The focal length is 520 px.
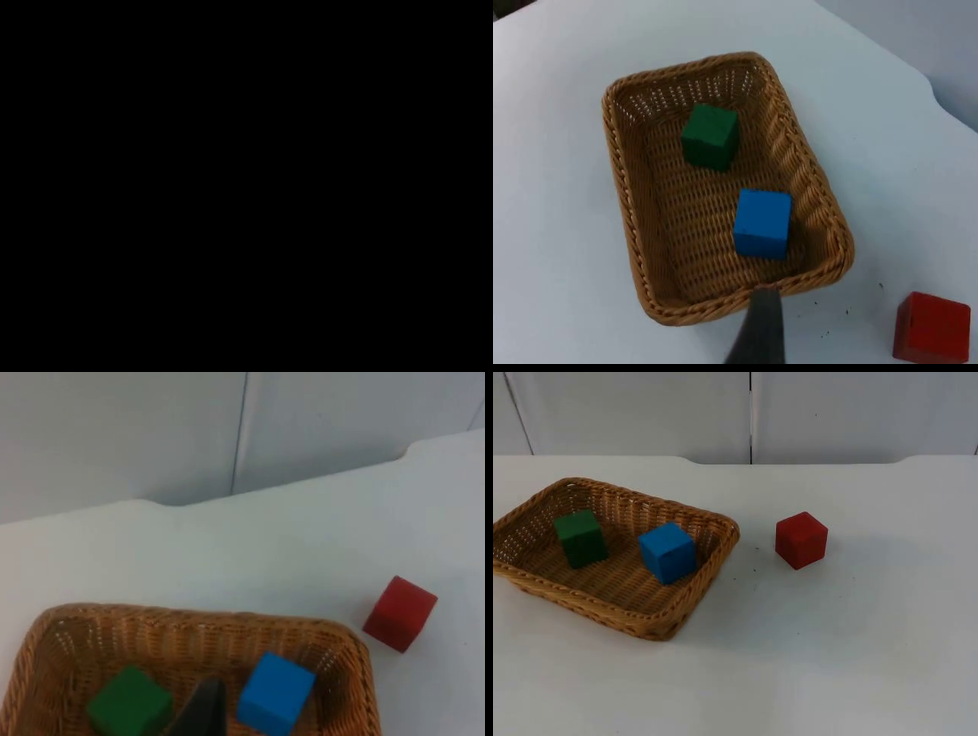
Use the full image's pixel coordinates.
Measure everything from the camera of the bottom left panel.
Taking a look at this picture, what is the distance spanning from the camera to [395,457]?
806 mm

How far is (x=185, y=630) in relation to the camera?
0.463 metres

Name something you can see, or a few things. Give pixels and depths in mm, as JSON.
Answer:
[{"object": "green cube", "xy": [129, 710], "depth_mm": 400}]

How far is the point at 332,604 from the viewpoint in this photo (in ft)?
1.870

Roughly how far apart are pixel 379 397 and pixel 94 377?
37.4 centimetres

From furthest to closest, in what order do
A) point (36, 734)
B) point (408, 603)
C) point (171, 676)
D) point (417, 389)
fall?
point (417, 389) > point (408, 603) > point (171, 676) > point (36, 734)

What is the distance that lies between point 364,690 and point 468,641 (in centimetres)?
19.0

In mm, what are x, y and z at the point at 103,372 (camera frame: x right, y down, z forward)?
(-132, -172, 500)

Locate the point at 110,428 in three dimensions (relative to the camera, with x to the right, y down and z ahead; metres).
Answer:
(-0.139, -0.132, 0.550)

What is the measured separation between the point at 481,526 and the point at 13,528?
577 mm

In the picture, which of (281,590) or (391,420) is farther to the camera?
(391,420)

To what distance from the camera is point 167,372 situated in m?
0.529

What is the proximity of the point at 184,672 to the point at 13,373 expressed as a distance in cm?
30.8

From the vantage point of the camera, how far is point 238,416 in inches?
24.06

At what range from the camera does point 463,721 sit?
49.7 centimetres

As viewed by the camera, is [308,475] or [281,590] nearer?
[281,590]

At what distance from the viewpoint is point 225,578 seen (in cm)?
57.6

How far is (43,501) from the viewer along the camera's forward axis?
0.586 m
